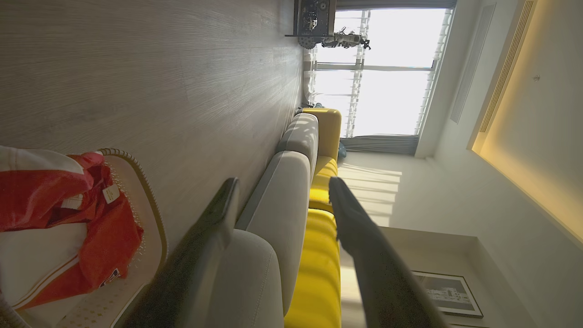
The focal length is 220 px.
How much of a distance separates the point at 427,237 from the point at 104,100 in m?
3.001

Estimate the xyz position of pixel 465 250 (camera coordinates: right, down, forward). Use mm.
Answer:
(2084, 1106, 2585)

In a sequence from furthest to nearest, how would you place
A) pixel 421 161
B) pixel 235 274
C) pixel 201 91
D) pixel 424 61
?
pixel 421 161, pixel 424 61, pixel 201 91, pixel 235 274

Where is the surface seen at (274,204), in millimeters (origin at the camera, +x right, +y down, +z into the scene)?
(-90, 272, 1286)

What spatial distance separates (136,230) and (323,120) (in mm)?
2869

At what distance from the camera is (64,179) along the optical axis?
9.85 inches

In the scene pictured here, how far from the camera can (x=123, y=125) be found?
0.513 m

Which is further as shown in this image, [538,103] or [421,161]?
[421,161]

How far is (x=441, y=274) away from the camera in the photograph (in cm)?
234.1

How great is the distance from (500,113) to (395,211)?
1864mm

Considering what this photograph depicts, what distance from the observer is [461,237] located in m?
2.497

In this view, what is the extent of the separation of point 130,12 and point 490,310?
329.4cm

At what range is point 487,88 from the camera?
2.906m

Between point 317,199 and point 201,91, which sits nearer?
point 201,91

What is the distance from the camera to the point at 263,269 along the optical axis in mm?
663

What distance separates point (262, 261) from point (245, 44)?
1.086 m

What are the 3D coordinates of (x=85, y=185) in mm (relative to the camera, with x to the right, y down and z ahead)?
(-266, 37, 284)

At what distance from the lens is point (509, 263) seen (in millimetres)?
2159

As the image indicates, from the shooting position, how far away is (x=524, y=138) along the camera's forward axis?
7.896ft

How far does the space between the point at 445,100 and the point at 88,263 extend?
454.7 centimetres

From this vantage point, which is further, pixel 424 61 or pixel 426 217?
pixel 424 61

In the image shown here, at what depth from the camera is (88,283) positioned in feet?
1.153

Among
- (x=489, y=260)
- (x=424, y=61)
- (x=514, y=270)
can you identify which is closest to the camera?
(x=514, y=270)
